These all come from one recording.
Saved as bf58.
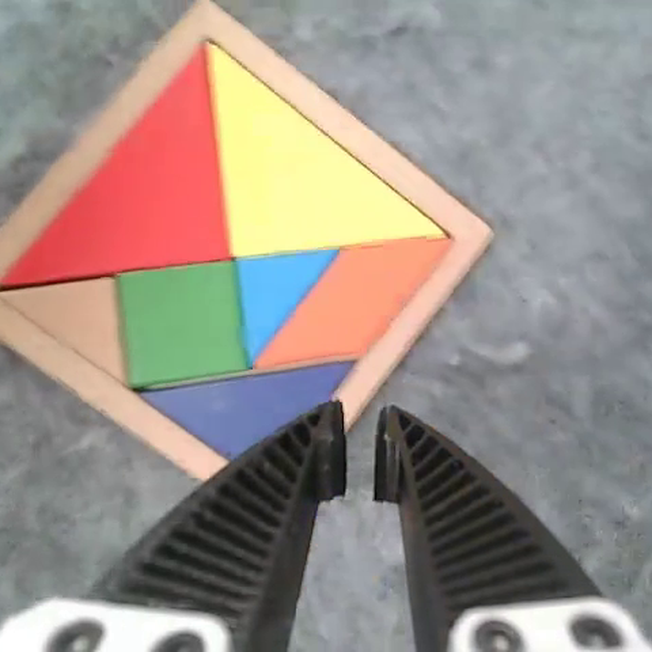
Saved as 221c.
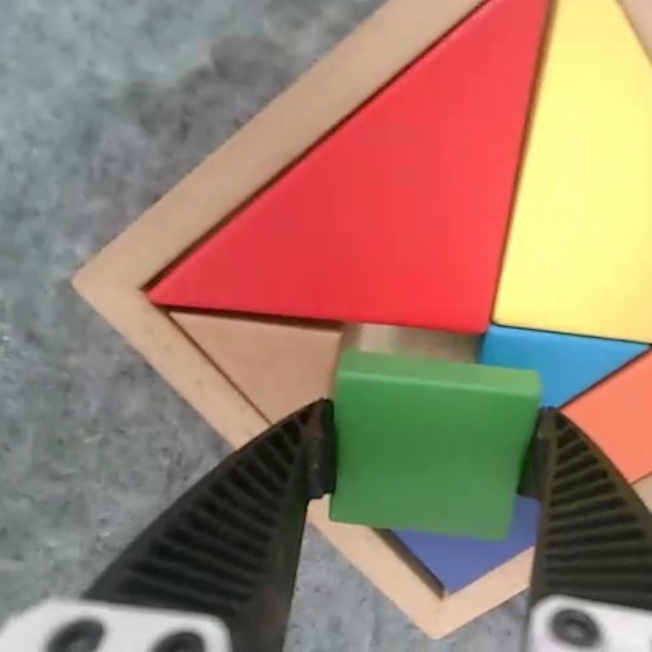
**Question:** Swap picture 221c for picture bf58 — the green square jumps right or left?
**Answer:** left

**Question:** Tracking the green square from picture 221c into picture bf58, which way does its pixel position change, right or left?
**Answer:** left

